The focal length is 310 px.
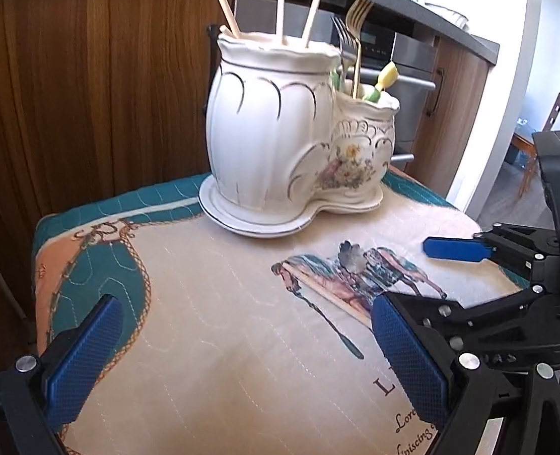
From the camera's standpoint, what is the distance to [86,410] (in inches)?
4.58

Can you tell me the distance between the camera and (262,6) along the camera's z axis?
40.1 cm

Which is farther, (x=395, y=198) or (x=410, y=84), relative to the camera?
(x=410, y=84)

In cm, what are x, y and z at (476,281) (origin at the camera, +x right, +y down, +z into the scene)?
(18.8, 5.3, 25.0)

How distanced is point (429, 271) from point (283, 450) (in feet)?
0.64

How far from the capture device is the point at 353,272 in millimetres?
241

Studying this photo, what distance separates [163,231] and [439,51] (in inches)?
33.26

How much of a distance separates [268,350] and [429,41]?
0.88 m

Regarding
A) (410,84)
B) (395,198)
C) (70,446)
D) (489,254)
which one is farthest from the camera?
(410,84)

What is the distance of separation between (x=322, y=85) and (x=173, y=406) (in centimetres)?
20.5

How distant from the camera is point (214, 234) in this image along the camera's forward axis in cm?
24.6

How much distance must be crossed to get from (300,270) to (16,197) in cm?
45.6

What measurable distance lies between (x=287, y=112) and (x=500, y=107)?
3.793ft

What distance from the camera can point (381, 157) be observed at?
0.812 feet

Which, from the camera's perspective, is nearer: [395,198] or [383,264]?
[383,264]

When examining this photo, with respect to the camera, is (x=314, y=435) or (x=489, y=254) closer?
(x=314, y=435)

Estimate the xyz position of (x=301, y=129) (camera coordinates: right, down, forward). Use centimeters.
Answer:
(1.4, -6.1, 18.6)

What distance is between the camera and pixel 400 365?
3.53 inches

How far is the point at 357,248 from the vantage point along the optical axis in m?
0.26

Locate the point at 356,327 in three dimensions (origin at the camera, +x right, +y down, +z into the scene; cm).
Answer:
(5.2, 6.7, 19.8)

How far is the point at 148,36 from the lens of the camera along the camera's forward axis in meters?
0.34

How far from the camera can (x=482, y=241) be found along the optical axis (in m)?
0.21

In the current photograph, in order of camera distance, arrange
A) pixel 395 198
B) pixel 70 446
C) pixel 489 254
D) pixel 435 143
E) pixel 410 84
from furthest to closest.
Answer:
pixel 435 143
pixel 410 84
pixel 395 198
pixel 489 254
pixel 70 446
